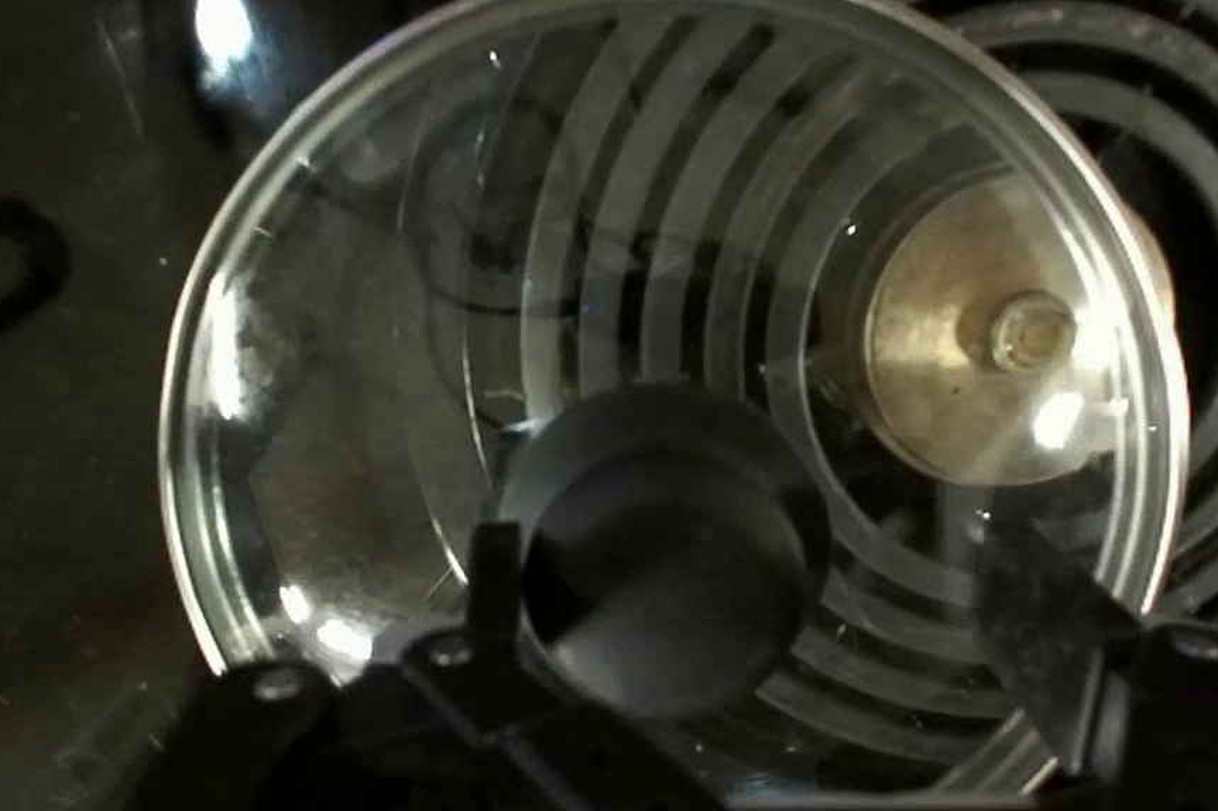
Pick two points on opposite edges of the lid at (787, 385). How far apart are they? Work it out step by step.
True span ≈ 19.0 cm
Edge pixels: (202, 247), (1181, 478)
Span in pixels = √((1181 − 202)² + (478 − 247)²) = 1006 px
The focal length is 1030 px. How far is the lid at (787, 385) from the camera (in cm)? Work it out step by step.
Distance = focal length × true span / span in pixels = 1030 × 19.0 / 1006 = 19.5 cm
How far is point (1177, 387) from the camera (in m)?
0.190
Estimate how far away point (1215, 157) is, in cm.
19.1
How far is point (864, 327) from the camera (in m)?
0.199
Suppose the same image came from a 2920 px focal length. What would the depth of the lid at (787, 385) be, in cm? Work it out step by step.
Distance = focal length × true span / span in pixels = 2920 × 19.0 / 1006 = 55.1 cm
